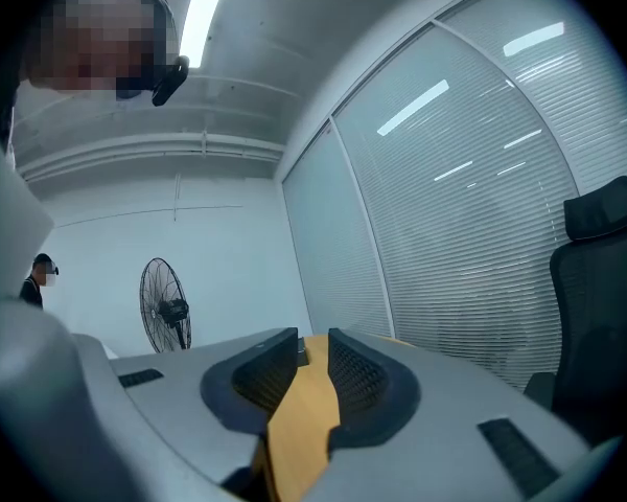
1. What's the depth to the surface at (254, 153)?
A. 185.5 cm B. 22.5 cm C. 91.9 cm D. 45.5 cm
A
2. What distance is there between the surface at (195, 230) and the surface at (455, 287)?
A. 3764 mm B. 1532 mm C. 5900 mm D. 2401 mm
D
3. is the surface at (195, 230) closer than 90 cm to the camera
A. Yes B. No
B
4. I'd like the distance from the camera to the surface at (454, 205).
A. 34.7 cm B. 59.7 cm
B
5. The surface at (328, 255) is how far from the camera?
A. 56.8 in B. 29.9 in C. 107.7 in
A
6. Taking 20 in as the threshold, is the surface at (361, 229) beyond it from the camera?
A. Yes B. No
A
